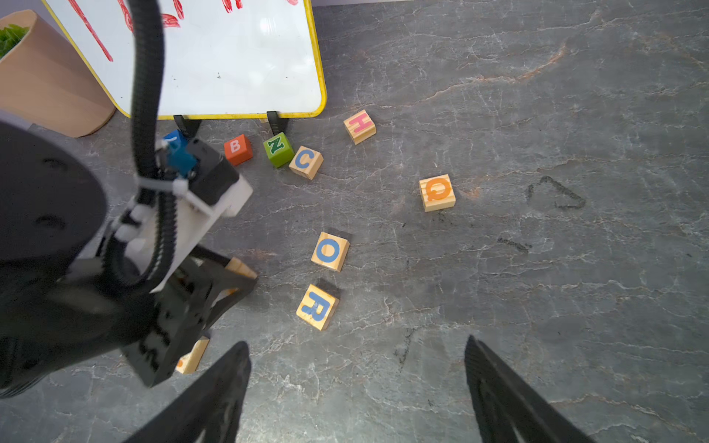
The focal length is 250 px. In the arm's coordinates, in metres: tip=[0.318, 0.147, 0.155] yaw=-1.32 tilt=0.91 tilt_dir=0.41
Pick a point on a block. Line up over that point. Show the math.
Block: at (316, 309)
Going straight down, the gripper lands at: (387, 348)
Offset right in the picture ≈ -0.064 m
Offset up in the picture ≈ 0.030 m
Picture right, in the arm's axes = (cos(yaw), sin(yaw)) = (cos(-1.32), sin(-1.32)) = (0.248, -0.969)
Picture up, in the arm's axes = (-sin(yaw), cos(yaw)) = (0.969, 0.248)
Move = offset right × picture right + offset up × picture up = -0.064 × (0.248, -0.969) + 0.030 × (0.969, 0.248) = (0.013, 0.069) m
New position = tip + move = (0.318, 0.147) + (0.013, 0.069) = (0.331, 0.216) m
Length of the move = √(0.013² + 0.069²) = 0.070 m
Lined up already (within 0.02 m)? 0.070 ≥ 0.02, so no
